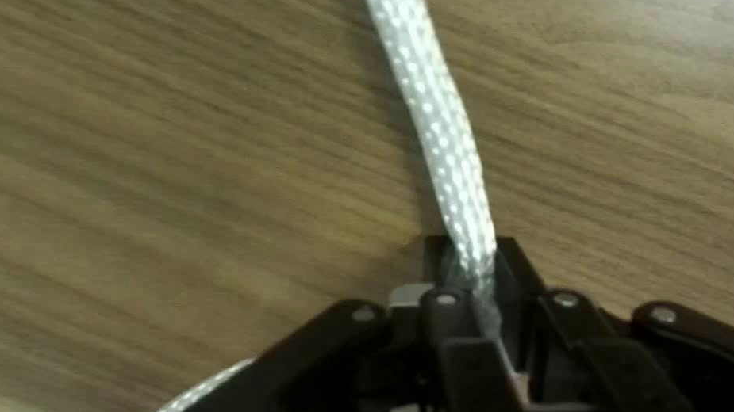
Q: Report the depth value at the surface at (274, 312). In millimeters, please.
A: approximately 175 millimeters
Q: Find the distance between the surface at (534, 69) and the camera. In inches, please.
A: approximately 6.0 inches
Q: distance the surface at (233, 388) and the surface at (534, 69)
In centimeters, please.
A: approximately 11.0 centimeters
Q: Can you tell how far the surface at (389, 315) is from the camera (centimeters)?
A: approximately 12.5 centimeters
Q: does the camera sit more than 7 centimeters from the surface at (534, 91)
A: yes
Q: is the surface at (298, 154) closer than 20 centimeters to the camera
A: yes
